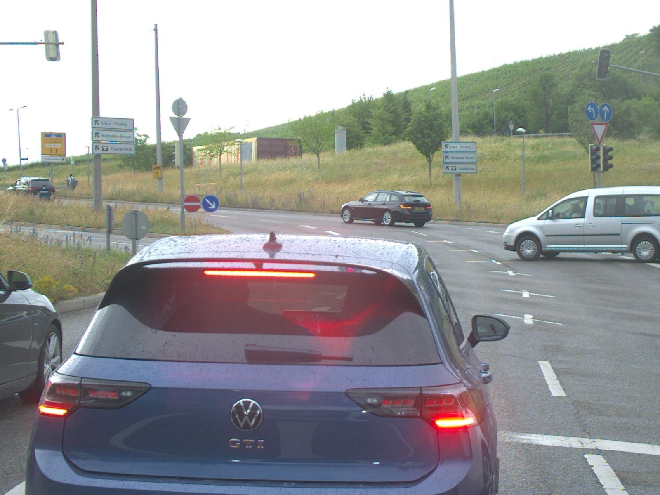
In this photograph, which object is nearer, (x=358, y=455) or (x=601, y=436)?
(x=358, y=455)

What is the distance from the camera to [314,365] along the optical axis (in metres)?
4.71

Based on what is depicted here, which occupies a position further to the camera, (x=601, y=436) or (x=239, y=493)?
(x=601, y=436)

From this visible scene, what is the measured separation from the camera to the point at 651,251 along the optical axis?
3397cm

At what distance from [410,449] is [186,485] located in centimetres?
76

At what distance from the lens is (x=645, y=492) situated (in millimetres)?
8174

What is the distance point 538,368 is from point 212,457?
10.4 meters

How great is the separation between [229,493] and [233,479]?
2.0 inches

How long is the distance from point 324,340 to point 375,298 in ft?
0.88

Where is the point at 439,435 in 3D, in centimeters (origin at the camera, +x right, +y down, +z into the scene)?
(36, 62, 467)

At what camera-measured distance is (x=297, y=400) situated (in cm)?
466

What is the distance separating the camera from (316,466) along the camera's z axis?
4.69 m

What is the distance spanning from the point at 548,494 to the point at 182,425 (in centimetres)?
388

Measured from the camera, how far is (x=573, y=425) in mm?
11008

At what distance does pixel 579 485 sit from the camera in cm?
836

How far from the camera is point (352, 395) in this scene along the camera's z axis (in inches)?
186

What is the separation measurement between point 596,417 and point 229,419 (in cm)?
738

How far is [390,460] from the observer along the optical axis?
4679 mm

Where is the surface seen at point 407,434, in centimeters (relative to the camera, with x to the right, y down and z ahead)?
(26, 62, 469)

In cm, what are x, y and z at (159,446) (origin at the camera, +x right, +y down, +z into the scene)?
(-56, 65, 469)
